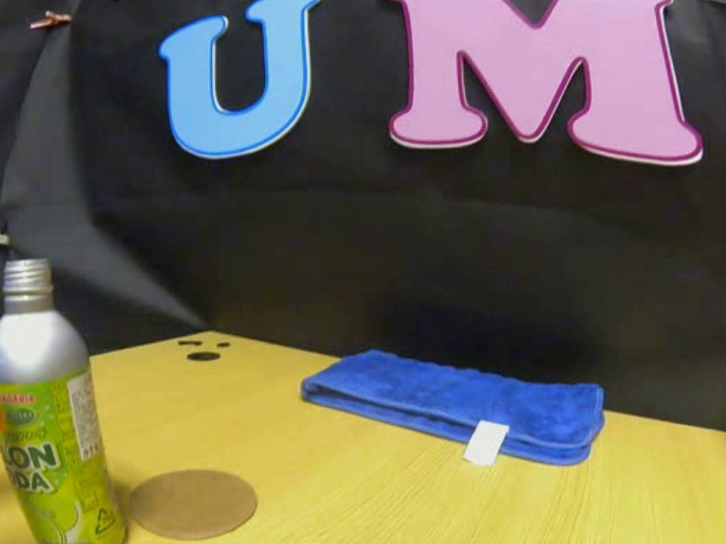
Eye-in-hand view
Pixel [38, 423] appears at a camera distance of 7 inches.
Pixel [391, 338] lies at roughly 26 inches from the camera.
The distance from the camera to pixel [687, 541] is 8 inches.
